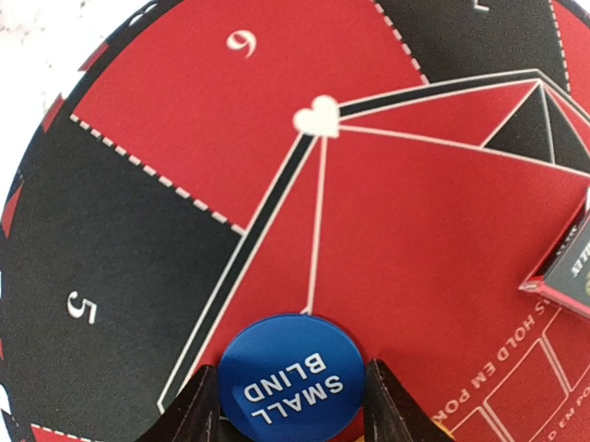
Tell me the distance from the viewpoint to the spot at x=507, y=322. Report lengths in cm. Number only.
9.6
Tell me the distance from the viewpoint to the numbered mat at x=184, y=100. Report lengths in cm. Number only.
10.5
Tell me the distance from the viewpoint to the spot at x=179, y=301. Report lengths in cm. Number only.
9.7
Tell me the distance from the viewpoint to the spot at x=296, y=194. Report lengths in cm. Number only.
10.1
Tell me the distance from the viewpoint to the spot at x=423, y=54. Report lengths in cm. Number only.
10.7
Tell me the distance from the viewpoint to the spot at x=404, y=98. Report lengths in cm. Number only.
10.5
